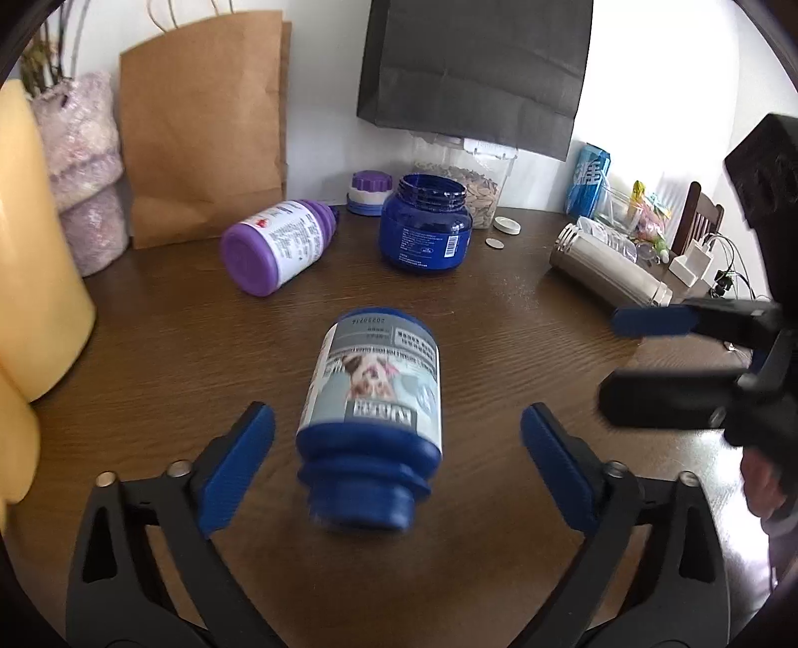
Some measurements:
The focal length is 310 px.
Input: Should I tell a person facing the camera to turn to their right from the purple bottle @ (279, 247) to find the upright open blue jar?
Output: no
Input: To crop this photo so the upright open blue jar stays in but the purple bottle @ (279, 247) is cut off, which side should I trim from, left or right?
Output: left
